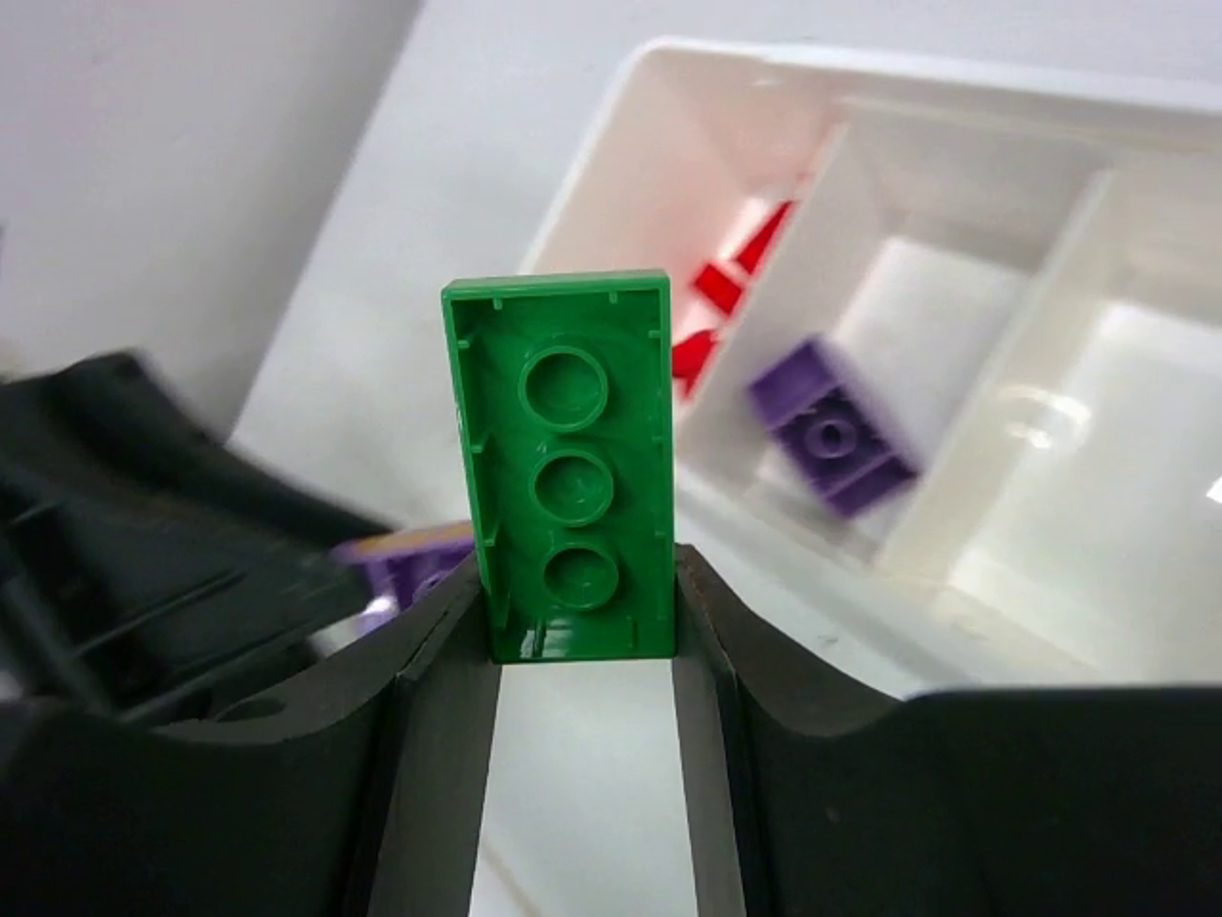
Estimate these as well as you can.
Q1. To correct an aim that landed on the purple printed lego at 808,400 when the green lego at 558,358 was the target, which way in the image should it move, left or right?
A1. left

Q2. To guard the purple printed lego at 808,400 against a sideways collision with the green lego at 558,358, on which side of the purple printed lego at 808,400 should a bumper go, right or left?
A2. left

